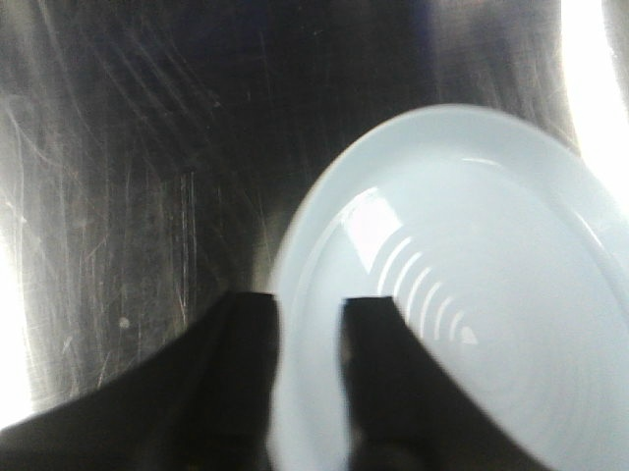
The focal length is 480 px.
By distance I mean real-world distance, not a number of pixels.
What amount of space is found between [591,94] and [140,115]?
0.224 metres

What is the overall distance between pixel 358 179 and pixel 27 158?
0.140 metres

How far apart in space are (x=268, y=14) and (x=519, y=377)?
0.660 feet

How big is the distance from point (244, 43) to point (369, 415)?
19.1cm

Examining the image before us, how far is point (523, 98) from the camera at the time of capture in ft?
0.795

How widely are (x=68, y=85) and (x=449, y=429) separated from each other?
19.8 centimetres

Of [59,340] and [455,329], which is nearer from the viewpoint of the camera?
[59,340]

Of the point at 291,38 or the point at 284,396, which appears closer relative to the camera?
the point at 284,396

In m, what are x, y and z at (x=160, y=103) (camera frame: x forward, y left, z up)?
(0.212, 0.061, 0.047)

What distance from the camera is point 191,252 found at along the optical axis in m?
0.201

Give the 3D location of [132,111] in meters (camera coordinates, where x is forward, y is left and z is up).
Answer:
(0.209, 0.072, 0.043)

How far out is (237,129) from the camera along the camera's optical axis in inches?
8.48

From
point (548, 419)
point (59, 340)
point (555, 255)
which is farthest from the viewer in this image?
point (555, 255)

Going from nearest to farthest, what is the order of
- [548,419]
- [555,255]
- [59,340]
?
[59,340] → [548,419] → [555,255]

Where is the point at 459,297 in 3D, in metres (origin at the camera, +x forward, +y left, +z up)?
(0.216, -0.070, -0.038)

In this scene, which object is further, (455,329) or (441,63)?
(441,63)

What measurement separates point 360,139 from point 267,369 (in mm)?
152

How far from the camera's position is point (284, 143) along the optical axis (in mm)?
218

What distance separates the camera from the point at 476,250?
222 mm

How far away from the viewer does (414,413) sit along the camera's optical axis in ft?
0.229

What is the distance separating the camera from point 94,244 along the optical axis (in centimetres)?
19.6

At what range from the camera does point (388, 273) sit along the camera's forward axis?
0.702 ft

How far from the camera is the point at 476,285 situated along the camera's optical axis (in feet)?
0.717
